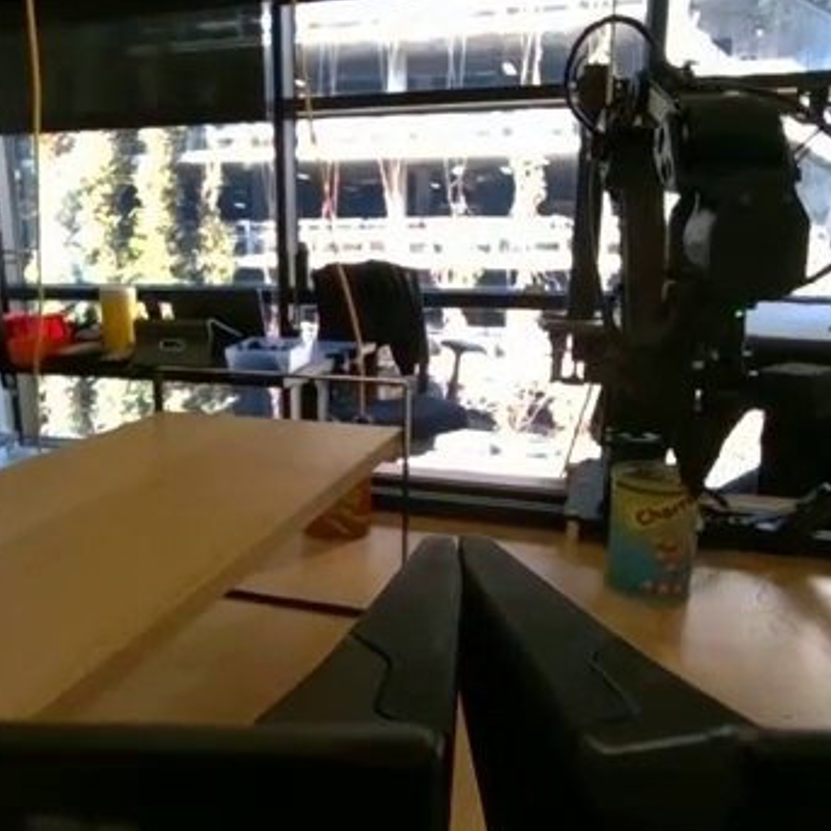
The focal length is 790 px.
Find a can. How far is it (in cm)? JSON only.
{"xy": [650, 534], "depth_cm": 61.8}
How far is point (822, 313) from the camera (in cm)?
132.1
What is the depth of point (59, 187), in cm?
330.1
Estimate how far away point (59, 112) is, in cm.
323.2
